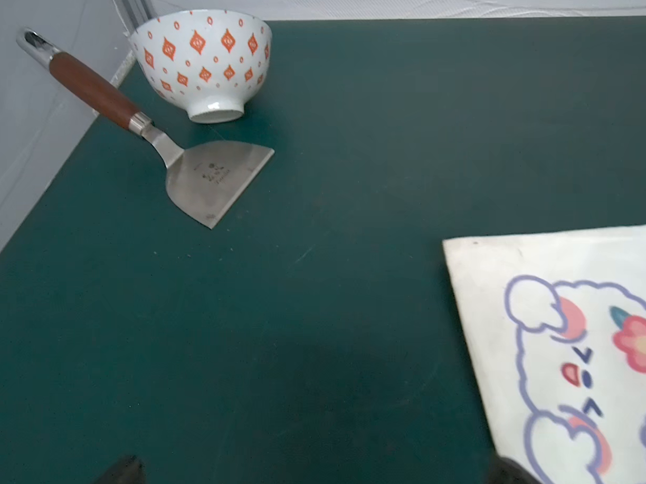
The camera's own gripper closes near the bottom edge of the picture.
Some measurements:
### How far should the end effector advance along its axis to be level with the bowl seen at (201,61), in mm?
248

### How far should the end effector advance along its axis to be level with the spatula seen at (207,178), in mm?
243

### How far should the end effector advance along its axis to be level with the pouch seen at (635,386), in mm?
76

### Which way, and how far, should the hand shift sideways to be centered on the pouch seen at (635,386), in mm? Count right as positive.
+164

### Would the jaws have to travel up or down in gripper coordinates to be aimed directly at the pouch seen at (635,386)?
down

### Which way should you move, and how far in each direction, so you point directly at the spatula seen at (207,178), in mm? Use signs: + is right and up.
[-91, +25]

